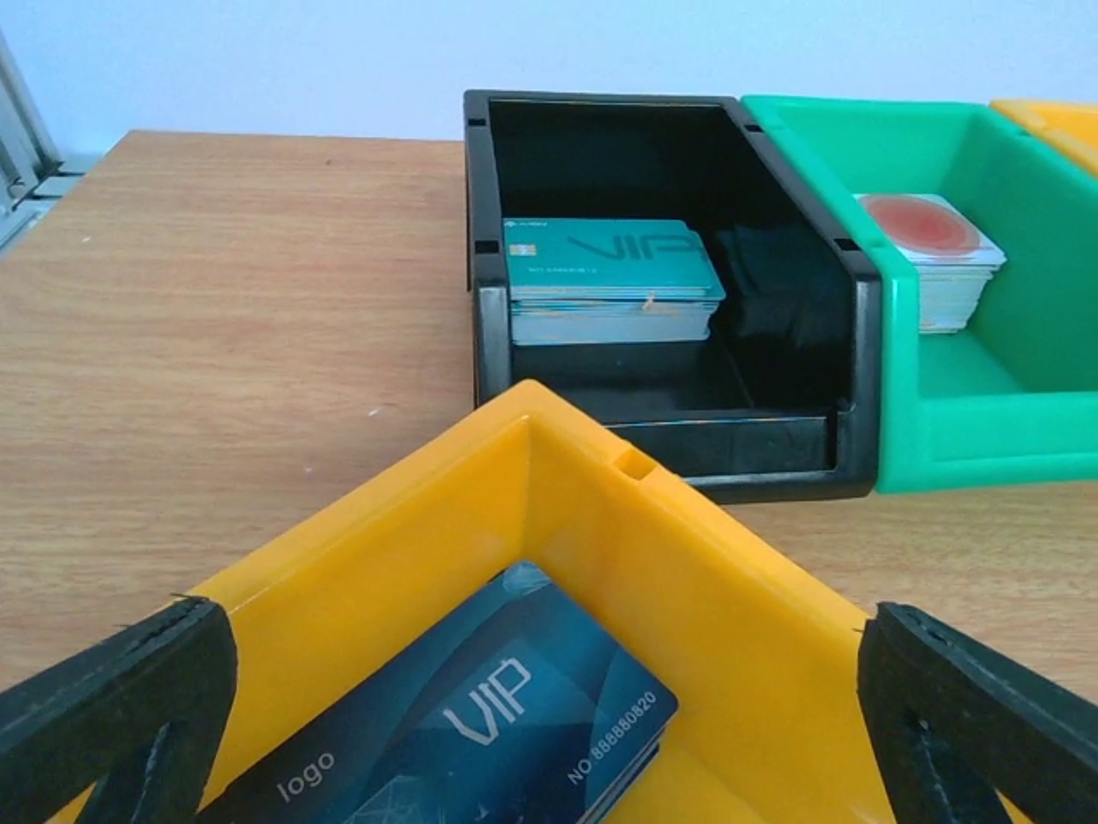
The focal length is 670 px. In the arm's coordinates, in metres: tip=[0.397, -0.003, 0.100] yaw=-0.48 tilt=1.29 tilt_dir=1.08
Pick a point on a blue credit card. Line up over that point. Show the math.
Blue credit card: pixel (517, 713)
Spot straight below the gripper: (529, 793)
Gap right in the image: about -0.003 m
Gap up in the image: about 0.015 m
Image right, in the arm's axes = (cos(yaw), sin(yaw)) = (cos(-0.48), sin(-0.48)) = (0.887, -0.462)
Image up, in the arm's axes = (-sin(yaw), cos(yaw)) = (0.462, 0.887)
Move = gap right * image right + gap up * image up = -0.003 * (0.887, -0.462) + 0.015 * (0.462, 0.887) = (0.004, 0.015) m
Target = tip + move = (0.397, -0.003) + (0.004, 0.015) = (0.401, 0.012) m
Distance to move = sqrt(0.004^2 + 0.015^2) = 0.016 m
Lined up to begin with (within 0.02 m)? 0.016 < 0.02, so yes
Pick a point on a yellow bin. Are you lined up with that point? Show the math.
Yellow bin: pixel (1066, 127)
Spot straight below the gripper: (529, 793)
Gap right in the image: about 0.227 m
Gap up in the image: about 0.258 m
Image right, in the arm's axes = (cos(yaw), sin(yaw)) = (cos(-0.48), sin(-0.48)) = (0.887, -0.462)
Image up, in the arm's axes = (-sin(yaw), cos(yaw)) = (0.462, 0.887)
Move = gap right * image right + gap up * image up = 0.227 * (0.887, -0.462) + 0.258 * (0.462, 0.887) = (0.321, 0.124) m
Target = tip + move = (0.397, -0.003) + (0.321, 0.124) = (0.718, 0.121) m
Distance to move = sqrt(0.321^2 + 0.124^2) = 0.344 m
Lined up (within 0.02 m)? 0.344 >= 0.02, so no
